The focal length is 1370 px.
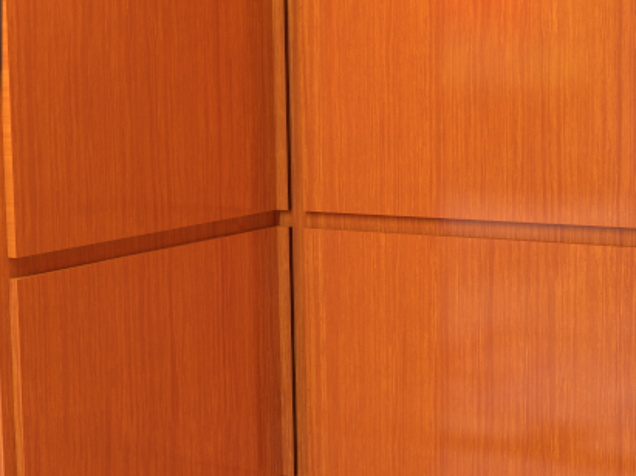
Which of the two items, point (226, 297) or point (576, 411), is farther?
point (226, 297)

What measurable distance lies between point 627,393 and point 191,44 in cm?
145

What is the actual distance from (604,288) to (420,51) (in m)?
0.80

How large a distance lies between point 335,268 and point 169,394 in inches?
24.7

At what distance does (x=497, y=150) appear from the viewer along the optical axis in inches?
143

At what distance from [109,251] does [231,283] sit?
507mm

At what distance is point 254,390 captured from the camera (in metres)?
3.98

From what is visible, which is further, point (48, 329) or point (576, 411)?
point (576, 411)

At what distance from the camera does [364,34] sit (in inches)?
150

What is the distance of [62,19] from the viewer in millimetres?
3212

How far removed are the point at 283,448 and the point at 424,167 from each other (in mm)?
983

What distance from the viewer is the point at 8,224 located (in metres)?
3.13

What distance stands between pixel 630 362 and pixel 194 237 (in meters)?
1.20

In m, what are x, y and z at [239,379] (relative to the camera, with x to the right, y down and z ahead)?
(-0.22, 0.40, 3.91)

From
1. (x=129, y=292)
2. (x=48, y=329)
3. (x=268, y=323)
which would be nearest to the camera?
(x=48, y=329)

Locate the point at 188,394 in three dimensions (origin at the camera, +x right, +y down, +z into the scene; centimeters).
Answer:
(-35, 42, 371)

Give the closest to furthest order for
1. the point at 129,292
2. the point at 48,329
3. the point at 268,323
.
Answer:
the point at 48,329 < the point at 129,292 < the point at 268,323

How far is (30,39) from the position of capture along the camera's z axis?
3125mm

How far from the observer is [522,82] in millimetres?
3567

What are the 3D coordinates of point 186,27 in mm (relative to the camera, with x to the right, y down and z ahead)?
(-349, -561, 3614)

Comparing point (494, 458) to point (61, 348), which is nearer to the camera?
point (61, 348)

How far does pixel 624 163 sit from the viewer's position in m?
3.45

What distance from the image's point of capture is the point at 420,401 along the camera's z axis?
3848 mm
